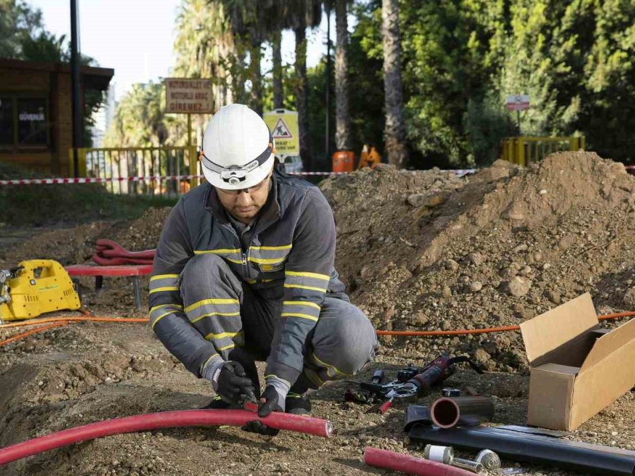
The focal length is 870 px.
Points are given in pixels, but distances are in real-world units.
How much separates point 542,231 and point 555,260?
0.42m

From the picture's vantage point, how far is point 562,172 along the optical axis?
7.31 m

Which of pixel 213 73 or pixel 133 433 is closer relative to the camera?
pixel 133 433

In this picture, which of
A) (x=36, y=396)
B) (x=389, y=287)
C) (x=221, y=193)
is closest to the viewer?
(x=221, y=193)

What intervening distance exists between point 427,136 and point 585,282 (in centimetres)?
2371

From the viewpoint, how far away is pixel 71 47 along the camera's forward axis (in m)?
18.4

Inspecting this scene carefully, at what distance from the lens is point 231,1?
108 ft

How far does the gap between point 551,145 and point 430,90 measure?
951 centimetres

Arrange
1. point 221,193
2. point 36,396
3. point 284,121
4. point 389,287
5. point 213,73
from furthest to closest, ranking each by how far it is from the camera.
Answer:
point 213,73, point 284,121, point 389,287, point 36,396, point 221,193

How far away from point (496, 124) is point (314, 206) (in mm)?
23260

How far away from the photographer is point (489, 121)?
26.4 metres

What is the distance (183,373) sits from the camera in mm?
5344

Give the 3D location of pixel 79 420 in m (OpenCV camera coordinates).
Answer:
(-1.13, 0.87, 4.18)

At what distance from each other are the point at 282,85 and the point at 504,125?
6.94 m

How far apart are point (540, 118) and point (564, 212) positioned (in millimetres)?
19201

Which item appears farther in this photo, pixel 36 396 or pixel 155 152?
pixel 155 152

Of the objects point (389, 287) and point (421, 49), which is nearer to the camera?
point (389, 287)

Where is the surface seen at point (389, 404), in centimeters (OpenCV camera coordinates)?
(35, 80, 421)

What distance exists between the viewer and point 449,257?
22.5ft

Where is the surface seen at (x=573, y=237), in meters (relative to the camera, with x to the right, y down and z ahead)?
(1.96, -0.01, 6.67)

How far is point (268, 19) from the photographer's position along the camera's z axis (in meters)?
32.9

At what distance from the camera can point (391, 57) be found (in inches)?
897

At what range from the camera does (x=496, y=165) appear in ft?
27.6
